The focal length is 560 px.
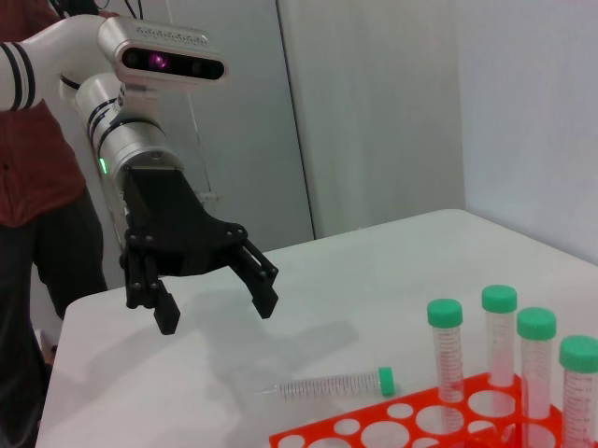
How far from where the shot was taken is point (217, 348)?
0.637 metres

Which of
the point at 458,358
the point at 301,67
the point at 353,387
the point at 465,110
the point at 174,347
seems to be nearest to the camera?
the point at 458,358

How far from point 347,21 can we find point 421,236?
952 mm

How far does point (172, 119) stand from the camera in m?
2.236

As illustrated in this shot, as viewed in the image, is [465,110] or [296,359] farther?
[465,110]

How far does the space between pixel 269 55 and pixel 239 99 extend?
0.213 meters

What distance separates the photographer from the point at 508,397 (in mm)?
385

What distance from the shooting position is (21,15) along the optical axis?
118.7cm

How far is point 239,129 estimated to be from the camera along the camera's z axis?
7.540ft

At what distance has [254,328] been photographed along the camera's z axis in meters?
0.670

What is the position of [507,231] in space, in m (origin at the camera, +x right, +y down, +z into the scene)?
(0.302, 0.010, 0.846)

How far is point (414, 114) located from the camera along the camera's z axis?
1344 millimetres

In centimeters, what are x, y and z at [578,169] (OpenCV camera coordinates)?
(33.7, -6.9, 70.3)

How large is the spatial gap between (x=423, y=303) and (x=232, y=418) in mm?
272

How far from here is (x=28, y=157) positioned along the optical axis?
126.7 centimetres

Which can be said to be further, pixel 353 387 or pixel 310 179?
pixel 310 179

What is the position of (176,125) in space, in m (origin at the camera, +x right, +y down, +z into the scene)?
(-0.509, -0.395, 2.243)

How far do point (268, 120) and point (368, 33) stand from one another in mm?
889

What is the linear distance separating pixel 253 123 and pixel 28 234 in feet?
3.837

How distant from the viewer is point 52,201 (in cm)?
132.8

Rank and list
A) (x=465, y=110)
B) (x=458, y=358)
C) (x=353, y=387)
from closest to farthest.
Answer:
1. (x=458, y=358)
2. (x=353, y=387)
3. (x=465, y=110)

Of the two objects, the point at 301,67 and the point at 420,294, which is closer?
the point at 420,294

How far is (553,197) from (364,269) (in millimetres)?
267
